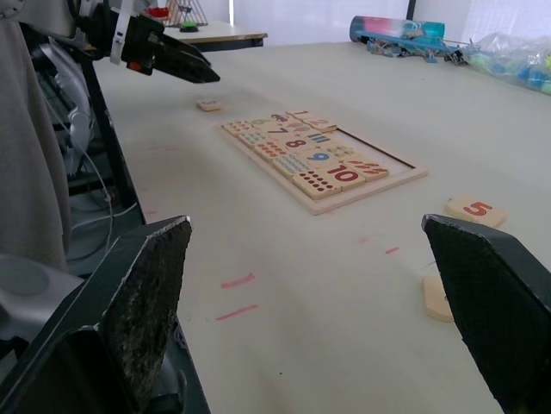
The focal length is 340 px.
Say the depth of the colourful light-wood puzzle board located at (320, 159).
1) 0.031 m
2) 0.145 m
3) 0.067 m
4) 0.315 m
4)
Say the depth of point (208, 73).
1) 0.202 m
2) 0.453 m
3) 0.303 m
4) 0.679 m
2)
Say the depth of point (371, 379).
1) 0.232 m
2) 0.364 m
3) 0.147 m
3)
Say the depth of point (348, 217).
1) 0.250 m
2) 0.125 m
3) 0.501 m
1)
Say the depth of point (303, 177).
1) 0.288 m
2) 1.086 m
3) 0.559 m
1)
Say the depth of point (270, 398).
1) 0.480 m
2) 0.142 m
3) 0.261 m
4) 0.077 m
2)
